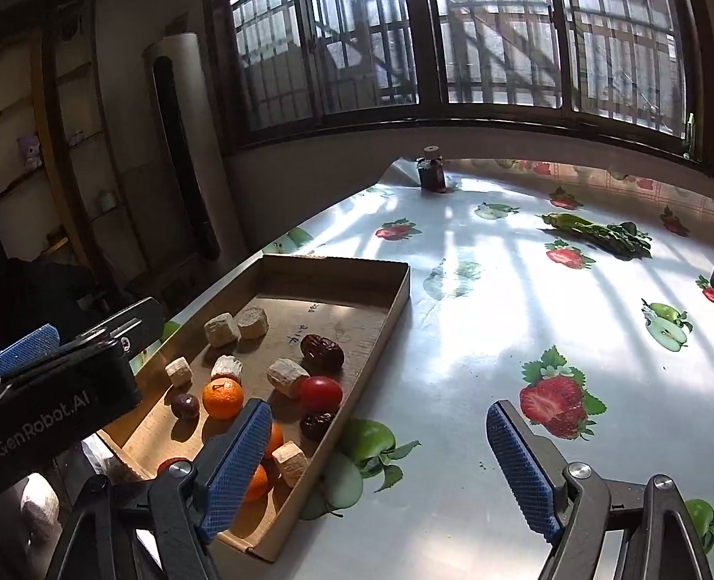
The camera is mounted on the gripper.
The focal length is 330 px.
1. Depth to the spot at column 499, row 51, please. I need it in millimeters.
1033
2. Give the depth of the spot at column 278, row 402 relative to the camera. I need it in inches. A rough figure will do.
10
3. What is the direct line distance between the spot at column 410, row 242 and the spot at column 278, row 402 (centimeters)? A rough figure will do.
31
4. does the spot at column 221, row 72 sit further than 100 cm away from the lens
Yes.
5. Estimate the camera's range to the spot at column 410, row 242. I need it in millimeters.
474
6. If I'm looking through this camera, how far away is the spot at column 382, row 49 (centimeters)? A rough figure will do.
128
